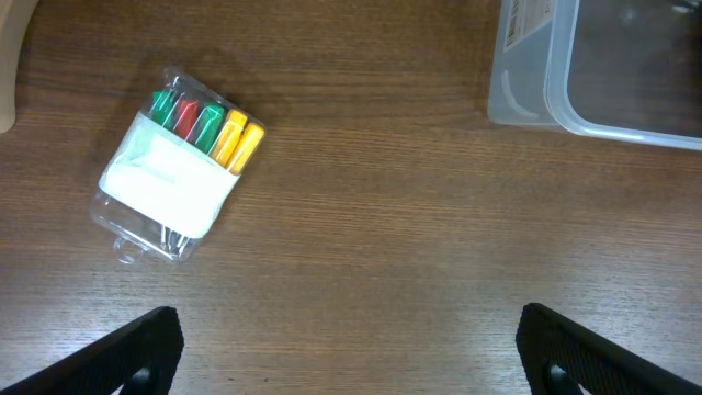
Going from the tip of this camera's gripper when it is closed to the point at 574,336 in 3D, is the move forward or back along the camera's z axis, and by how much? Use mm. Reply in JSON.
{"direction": "back", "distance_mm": 22}

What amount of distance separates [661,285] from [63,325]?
17.51 inches

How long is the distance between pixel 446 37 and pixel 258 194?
16.6 centimetres

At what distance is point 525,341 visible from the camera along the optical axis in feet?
0.30

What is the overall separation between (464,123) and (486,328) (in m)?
0.15

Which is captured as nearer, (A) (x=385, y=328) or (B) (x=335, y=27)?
(B) (x=335, y=27)

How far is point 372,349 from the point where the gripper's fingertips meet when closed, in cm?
18.8

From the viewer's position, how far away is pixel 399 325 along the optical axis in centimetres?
26.4

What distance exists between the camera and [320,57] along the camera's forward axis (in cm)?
23.7

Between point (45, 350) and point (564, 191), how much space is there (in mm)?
395

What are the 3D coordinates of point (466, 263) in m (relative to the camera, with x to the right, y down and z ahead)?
(0.083, 0.047, 0.259)

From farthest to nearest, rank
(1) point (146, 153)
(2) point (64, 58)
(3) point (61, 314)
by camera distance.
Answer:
1. (3) point (61, 314)
2. (2) point (64, 58)
3. (1) point (146, 153)

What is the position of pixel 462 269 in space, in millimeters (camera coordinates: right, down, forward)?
(80, 51, 259)

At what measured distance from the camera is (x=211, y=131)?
8.72 inches

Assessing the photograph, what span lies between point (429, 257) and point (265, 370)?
148mm

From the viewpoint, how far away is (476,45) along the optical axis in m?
0.24

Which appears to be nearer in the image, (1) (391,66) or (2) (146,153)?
(2) (146,153)

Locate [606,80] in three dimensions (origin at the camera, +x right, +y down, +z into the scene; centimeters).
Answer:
(17.5, -8.1, 24.3)

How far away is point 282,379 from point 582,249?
0.24m

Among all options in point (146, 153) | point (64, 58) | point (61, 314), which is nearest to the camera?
point (146, 153)

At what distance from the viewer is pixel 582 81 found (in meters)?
0.24

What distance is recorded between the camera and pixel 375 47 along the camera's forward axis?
9.33 inches

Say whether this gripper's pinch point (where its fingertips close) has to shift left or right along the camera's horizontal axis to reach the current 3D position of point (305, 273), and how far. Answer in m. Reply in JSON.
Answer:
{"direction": "left", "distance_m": 0.032}

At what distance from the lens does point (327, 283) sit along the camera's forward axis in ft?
0.85

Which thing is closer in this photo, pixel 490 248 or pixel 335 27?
pixel 335 27

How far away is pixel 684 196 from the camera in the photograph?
0.26 m

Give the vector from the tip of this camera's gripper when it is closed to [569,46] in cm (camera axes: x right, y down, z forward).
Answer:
(9.4, -9.8, 5.5)
